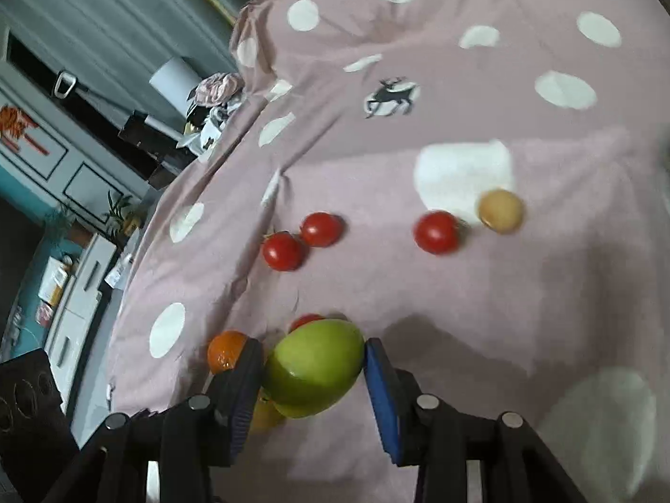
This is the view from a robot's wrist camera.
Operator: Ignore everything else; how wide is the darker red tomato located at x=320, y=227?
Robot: 3.3 centimetres.
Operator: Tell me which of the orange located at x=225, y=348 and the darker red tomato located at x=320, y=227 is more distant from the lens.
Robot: The darker red tomato.
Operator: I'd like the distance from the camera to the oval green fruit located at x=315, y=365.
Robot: 10.4 centimetres.
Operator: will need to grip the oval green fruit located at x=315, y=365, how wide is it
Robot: 4.4 centimetres.
